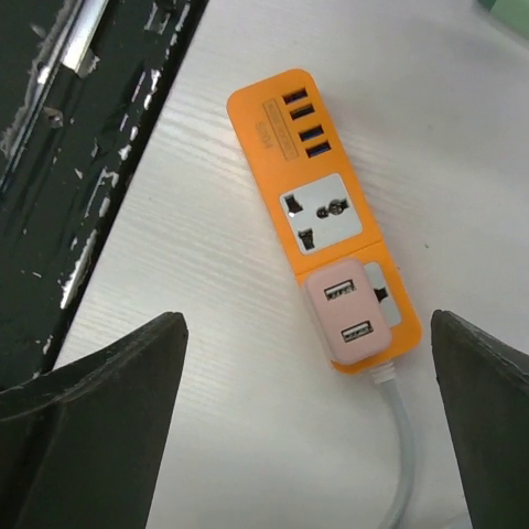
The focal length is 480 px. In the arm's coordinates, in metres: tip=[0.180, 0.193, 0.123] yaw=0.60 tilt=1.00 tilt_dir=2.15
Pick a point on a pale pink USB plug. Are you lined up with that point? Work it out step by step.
Pale pink USB plug: pixel (341, 292)
Spot straight below the gripper: (302, 319)
Error right in the picture ≈ 0.015 m
Error up in the picture ≈ 0.011 m
Picture right, in the arm's axes = (cos(yaw), sin(yaw)) = (cos(0.60), sin(0.60)) = (0.825, 0.565)
Picture up, in the arm's axes = (-sin(yaw), cos(yaw)) = (-0.565, 0.825)
Move = error right × picture right + error up × picture up = 0.015 × (0.825, 0.565) + 0.011 × (-0.565, 0.825) = (0.006, 0.018) m
Target = tip + move = (0.180, 0.193) + (0.006, 0.018) = (0.186, 0.211) m
Distance to move = √(0.006² + 0.018²) = 0.019 m
Lined up (within 0.02 m)? 0.019 < 0.02, so yes
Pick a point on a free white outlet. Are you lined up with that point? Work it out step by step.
Free white outlet: pixel (317, 204)
Spot straight below the gripper: (302, 319)
Error right in the picture ≈ 0.008 m
Error up in the picture ≈ 0.059 m
Picture right, in the arm's axes = (cos(yaw), sin(yaw)) = (cos(0.60), sin(0.60)) = (0.825, 0.565)
Picture up, in the arm's axes = (-sin(yaw), cos(yaw)) = (-0.565, 0.825)
Move = error right × picture right + error up × picture up = 0.008 × (0.825, 0.565) + 0.059 × (-0.565, 0.825) = (-0.027, 0.053) m
Target = tip + move = (0.180, 0.193) + (-0.027, 0.053) = (0.153, 0.246) m
Distance to move = √((-0.027)² + 0.053²) = 0.059 m
Lined up (within 0.02 m)? 0.059 ≥ 0.02, so no
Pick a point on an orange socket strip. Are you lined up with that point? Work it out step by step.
Orange socket strip: pixel (284, 129)
Spot straight below the gripper: (302, 319)
Error right in the picture ≈ -0.009 m
Error up in the picture ≈ 0.098 m
Picture right, in the arm's axes = (cos(yaw), sin(yaw)) = (cos(0.60), sin(0.60)) = (0.825, 0.565)
Picture up, in the arm's axes = (-sin(yaw), cos(yaw)) = (-0.565, 0.825)
Move = error right × picture right + error up × picture up = -0.009 × (0.825, 0.565) + 0.098 × (-0.565, 0.825) = (-0.063, 0.076) m
Target = tip + move = (0.180, 0.193) + (-0.063, 0.076) = (0.117, 0.269) m
Distance to move = √((-0.063)² + 0.076²) = 0.099 m
Lined up (within 0.02 m)? 0.099 ≥ 0.02, so no
